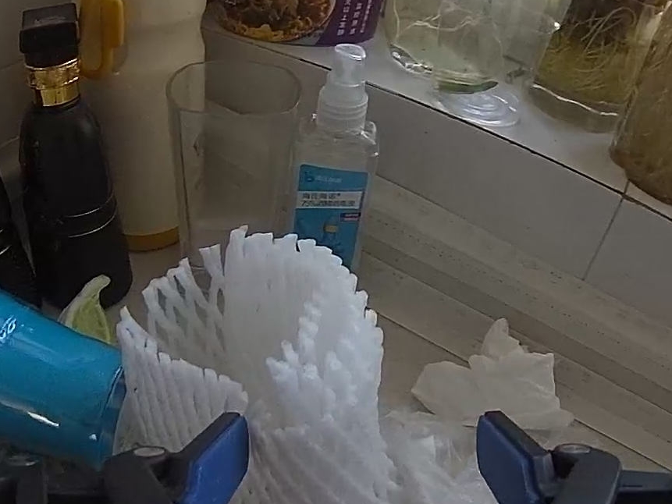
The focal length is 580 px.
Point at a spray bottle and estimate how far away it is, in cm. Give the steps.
Position in the image: (337, 157)
Edges: (297, 147), (375, 162)
Size in pixels = sqrt((375 - 297)^2 + (162 - 147)^2) = 79 px
Actual size: about 3.6 cm
Depth = focal length * actual size / size in pixels = 580 * 3.6 / 79 = 26.4 cm
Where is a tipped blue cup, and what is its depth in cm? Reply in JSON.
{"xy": [17, 376], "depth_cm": 17.9}
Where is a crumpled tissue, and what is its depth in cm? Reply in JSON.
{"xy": [493, 376], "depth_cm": 24.7}
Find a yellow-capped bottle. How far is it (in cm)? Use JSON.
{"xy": [142, 72], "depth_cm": 24.1}
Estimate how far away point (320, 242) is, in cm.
28.6
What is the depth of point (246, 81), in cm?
28.9
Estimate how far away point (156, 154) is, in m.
0.269
